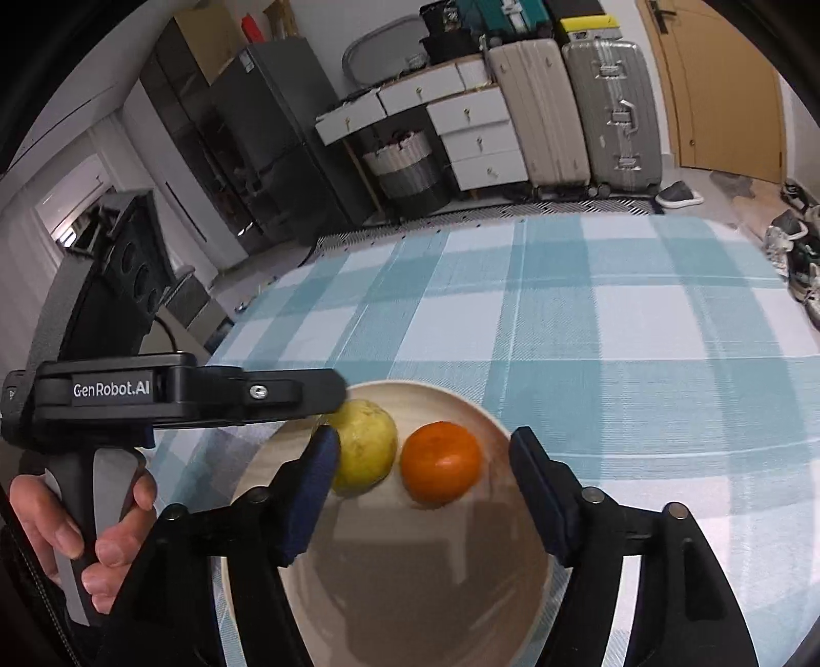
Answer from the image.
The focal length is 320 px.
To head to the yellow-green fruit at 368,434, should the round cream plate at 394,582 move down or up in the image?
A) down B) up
B)

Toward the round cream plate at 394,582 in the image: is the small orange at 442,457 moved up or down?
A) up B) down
B)

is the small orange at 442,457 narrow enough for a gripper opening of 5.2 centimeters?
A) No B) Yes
B)

